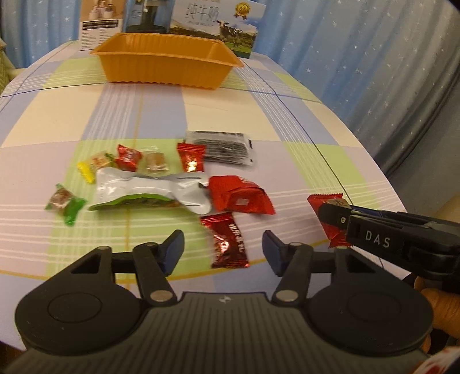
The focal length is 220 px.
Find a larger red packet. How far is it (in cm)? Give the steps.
Pixel: (240, 196)
Edge pixels: (240, 212), (242, 178)
Size in the image = sqrt((242 - 240)^2 + (212 - 178)^2) = 34 px
Real size: about 3.4 cm
Distance = focal length * real size / size in the image = 220 * 3.4 / 34 = 22.0 cm
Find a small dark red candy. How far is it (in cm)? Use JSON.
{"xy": [226, 242], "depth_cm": 17.4}
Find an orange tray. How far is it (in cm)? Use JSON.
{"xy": [166, 61], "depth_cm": 30.8}
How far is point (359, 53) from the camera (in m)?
0.725
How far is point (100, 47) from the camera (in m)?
0.282
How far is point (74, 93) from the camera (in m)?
0.287
